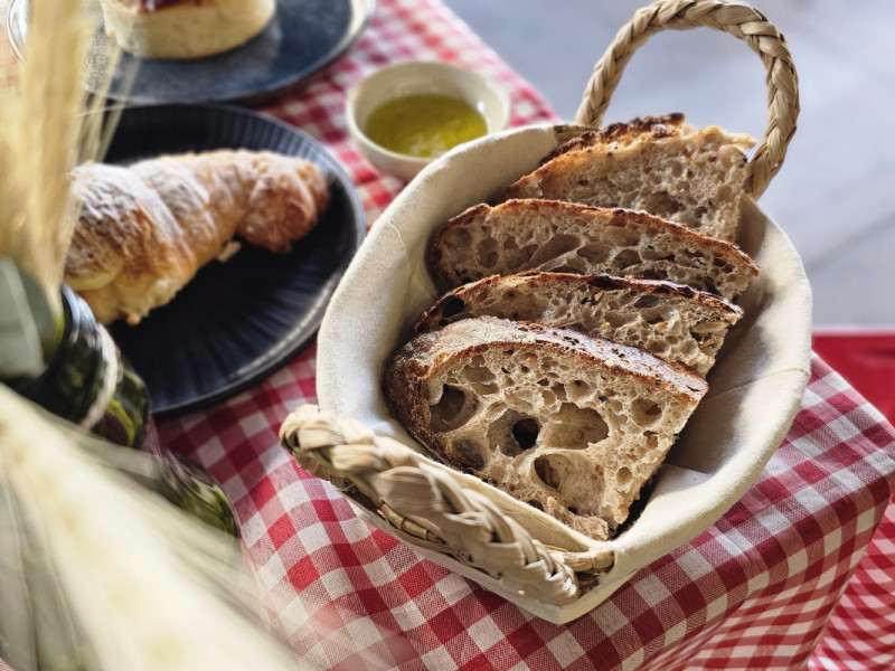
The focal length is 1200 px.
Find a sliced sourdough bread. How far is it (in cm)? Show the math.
Position in the image: (543, 413)
Edge pixels: (384, 375), (670, 444)
Apparent size = √((670 - 384)² + (444 - 375)²) = 294 px
True size ≈ 12.3 cm
Distance from the camera = focal length · true size / apparent size = 1200 · 12.3 / 294 = 50.2 cm
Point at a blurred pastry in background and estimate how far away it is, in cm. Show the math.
Position in the image: (181, 221)
Edge pixels: (65, 264), (324, 175)
Apparent size = √((324 - 65)² + (264 - 175)²) = 274 px
True size ≈ 14.6 cm
Distance from the camera = focal length · true size / apparent size = 1200 · 14.6 / 274 = 63.9 cm
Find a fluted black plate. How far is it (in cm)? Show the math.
Position in the image: (243, 286)
Edge pixels: (218, 400), (250, 112)
Apparent size = √((250 - 218)² + (400 - 112)²) = 290 px
True size ≈ 15.4 cm
Distance from the camera = focal length · true size / apparent size = 1200 · 15.4 / 290 = 63.7 cm
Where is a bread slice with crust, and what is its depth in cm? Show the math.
Position in the image: (582, 246)
Edge pixels: (432, 237), (756, 266)
Apparent size = √((756 - 432)² + (266 - 237)²) = 325 px
True size ≈ 14.9 cm
Distance from the camera = focal length · true size / apparent size = 1200 · 14.9 / 325 = 55.0 cm
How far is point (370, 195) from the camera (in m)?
0.72
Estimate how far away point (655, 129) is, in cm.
56.9
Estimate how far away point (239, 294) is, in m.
0.65
